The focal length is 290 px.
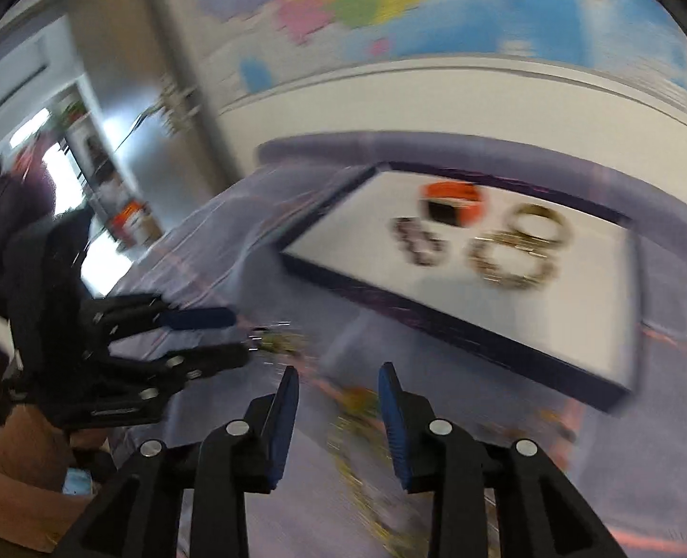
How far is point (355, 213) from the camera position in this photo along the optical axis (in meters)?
0.32

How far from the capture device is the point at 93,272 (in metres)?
2.60

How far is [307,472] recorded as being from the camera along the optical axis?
5.45 inches

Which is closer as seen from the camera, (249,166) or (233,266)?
(233,266)

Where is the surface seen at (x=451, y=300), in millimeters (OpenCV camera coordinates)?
(78, 15, 201)

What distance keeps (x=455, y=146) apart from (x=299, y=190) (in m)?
0.22

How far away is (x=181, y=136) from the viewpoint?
1.840 feet

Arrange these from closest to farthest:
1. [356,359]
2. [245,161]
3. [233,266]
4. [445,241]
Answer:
[356,359] → [445,241] → [233,266] → [245,161]

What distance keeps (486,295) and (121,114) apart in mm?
1182

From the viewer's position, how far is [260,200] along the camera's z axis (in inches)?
15.97

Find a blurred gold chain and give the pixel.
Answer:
(358, 453)

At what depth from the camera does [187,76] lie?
573mm

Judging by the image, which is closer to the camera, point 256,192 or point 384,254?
point 384,254

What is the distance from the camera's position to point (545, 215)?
0.768 feet

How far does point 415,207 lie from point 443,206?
0.152ft

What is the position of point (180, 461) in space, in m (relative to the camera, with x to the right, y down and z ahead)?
(-0.047, 0.051, 0.062)

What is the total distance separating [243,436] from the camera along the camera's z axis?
69mm

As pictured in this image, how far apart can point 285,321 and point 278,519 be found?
14.9 centimetres
